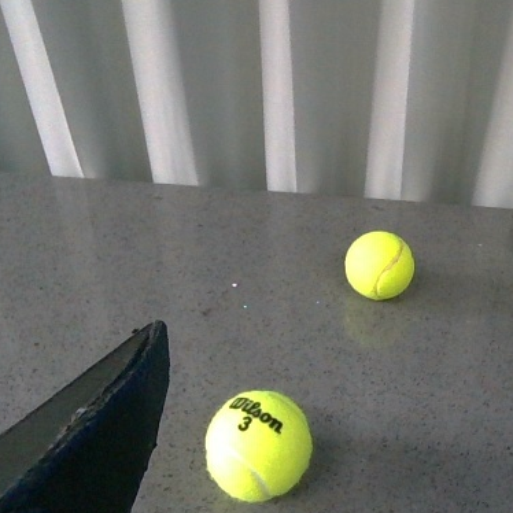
The span of the tennis ball located at (x=258, y=438) from edge to edge is 66 millimetres.
